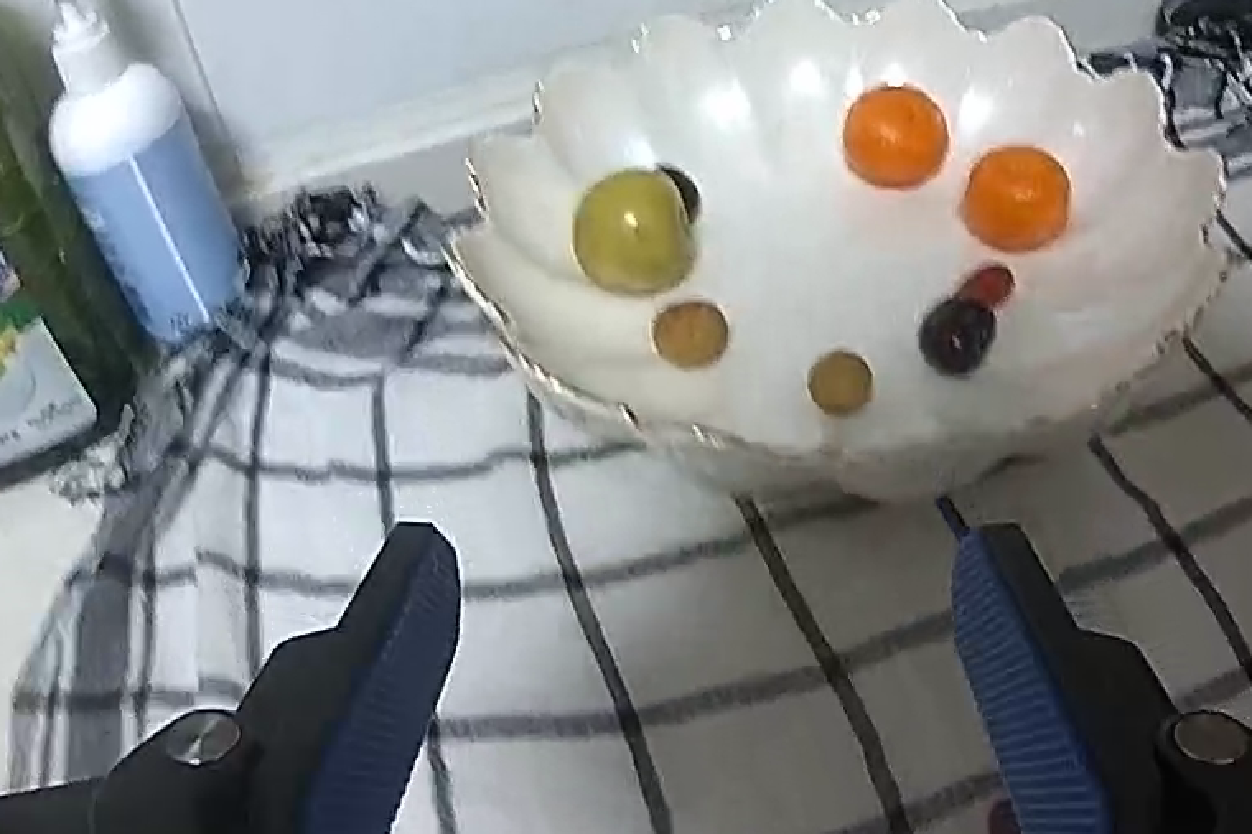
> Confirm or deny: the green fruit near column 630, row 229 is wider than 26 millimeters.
Yes
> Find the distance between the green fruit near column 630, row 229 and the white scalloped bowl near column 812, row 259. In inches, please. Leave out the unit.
3.2
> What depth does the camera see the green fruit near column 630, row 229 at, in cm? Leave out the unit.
38.8
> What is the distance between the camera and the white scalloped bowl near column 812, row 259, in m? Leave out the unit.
0.421
